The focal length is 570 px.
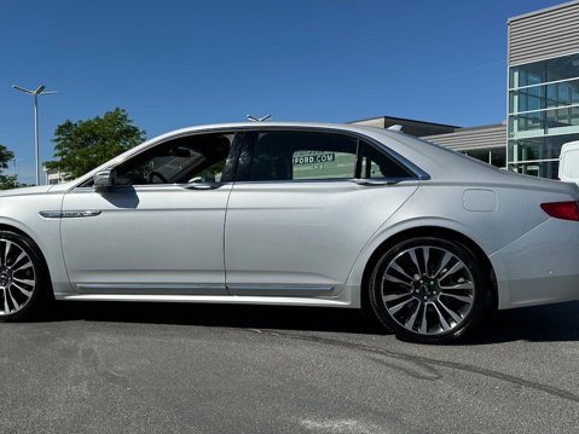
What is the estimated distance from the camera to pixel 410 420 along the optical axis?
2.67 meters

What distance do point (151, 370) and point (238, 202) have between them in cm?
135

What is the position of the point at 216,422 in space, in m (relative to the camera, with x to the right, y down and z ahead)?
(-0.34, 0.97, 2.64)

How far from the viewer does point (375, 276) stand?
394cm

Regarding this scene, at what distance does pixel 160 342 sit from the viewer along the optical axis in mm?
3954

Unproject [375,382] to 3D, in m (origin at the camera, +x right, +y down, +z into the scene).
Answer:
(0.48, 0.93, 3.17)

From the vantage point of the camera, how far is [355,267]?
3.96 metres

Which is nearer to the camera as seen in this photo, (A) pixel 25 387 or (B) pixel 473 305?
(A) pixel 25 387

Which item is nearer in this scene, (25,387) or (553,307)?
(25,387)

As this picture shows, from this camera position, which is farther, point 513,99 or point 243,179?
point 513,99

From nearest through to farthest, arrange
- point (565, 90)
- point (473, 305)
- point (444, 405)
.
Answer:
point (444, 405) < point (473, 305) < point (565, 90)

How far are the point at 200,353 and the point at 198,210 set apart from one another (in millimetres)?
1051

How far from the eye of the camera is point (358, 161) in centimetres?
416

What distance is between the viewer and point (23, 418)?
2675 mm

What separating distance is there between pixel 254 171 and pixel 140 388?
72.6 inches

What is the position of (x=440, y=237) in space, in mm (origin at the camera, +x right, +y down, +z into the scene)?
(1036, 142, 3912)

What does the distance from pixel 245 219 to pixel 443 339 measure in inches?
63.0

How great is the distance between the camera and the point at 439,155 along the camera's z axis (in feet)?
13.6

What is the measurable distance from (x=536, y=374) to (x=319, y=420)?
1445 millimetres

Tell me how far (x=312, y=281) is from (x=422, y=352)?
88 cm

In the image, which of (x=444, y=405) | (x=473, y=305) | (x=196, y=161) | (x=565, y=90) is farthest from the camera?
(x=565, y=90)

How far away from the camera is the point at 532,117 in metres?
24.9

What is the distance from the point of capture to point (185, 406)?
2.82m
